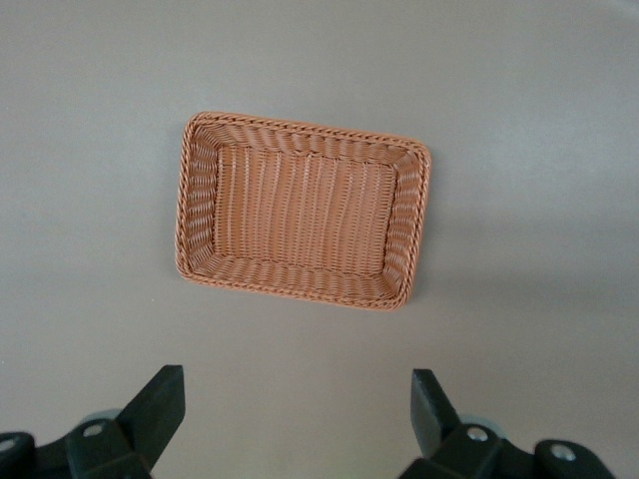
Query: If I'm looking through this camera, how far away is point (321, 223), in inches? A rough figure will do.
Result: It's roughly 24 in from the lens.
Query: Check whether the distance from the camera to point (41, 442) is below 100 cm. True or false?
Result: true
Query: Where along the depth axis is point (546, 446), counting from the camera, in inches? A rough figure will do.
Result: I'd say 4 in.
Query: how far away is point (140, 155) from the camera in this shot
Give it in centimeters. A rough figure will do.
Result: Roughly 60 cm from the viewpoint.
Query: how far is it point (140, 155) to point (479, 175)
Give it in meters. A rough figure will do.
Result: It comes to 0.52 m.
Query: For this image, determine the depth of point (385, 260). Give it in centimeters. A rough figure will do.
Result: Somewhere near 60 cm.
